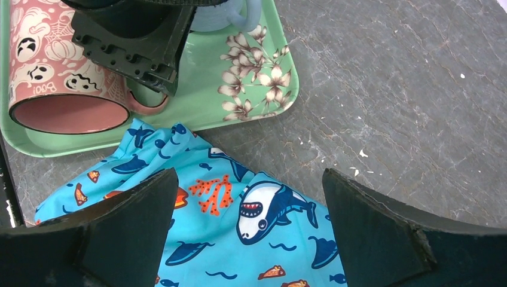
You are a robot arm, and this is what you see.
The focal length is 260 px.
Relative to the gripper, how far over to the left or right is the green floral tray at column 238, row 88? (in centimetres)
Left 1.5 cm.

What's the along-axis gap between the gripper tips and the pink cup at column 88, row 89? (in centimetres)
7.8 cm.

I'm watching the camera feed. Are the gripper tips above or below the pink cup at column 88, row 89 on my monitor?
Below.

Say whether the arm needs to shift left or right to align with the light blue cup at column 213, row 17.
Left.

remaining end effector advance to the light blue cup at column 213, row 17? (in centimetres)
21.9 cm.

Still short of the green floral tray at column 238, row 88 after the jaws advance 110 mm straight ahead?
Yes.

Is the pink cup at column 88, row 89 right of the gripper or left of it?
Left.

